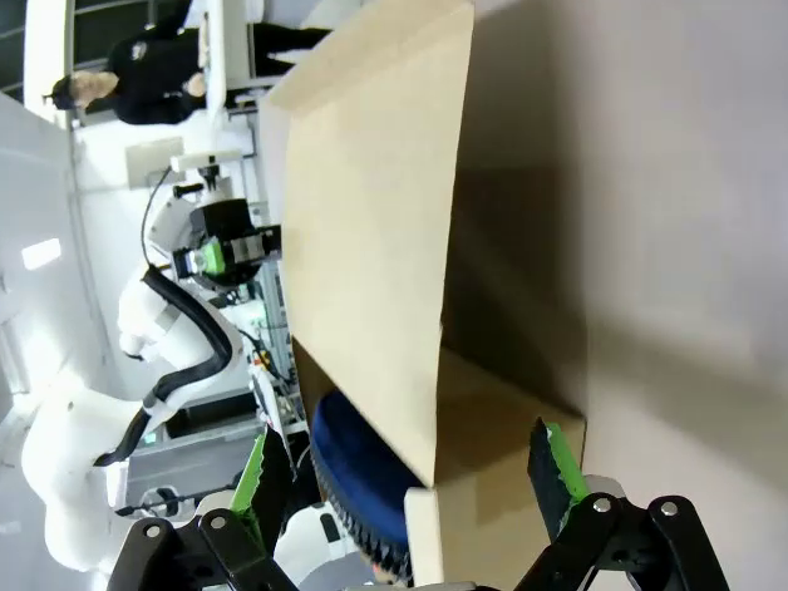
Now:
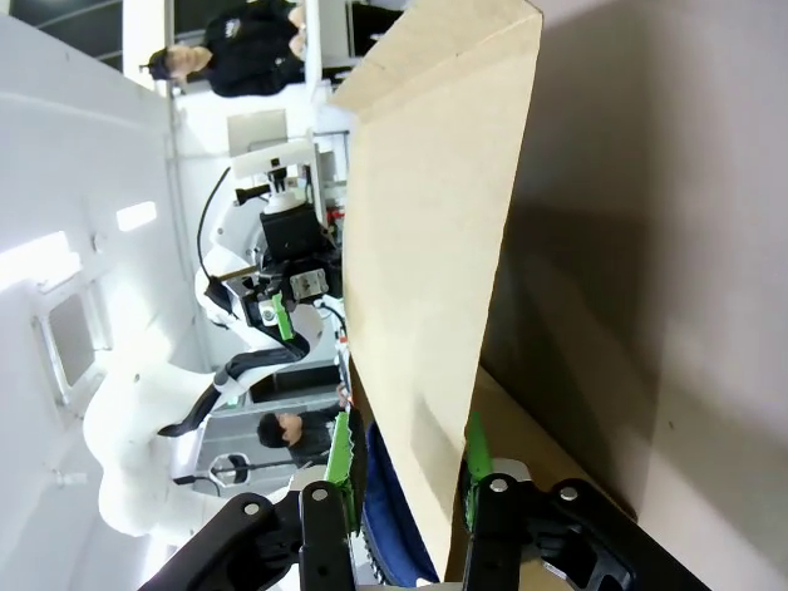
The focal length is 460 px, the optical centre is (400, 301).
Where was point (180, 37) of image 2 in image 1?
[79, 67]
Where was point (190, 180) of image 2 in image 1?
[92, 214]
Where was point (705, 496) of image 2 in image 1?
[643, 379]
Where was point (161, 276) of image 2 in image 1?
[69, 315]
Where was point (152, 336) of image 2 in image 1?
[65, 378]
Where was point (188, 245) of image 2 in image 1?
[94, 282]
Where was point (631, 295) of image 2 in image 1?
[551, 229]
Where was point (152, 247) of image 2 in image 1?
[58, 286]
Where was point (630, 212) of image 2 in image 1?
[543, 163]
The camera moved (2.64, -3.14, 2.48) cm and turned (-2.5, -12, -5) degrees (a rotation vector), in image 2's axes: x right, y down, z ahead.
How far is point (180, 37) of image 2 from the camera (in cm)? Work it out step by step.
In image 1: (79, 67)
Lens distortion: too large to triangulate
Depth ≈ 455.5 cm
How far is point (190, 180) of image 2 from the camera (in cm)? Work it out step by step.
In image 1: (92, 214)
Lens distortion: too large to triangulate
Depth ≈ 499.8 cm
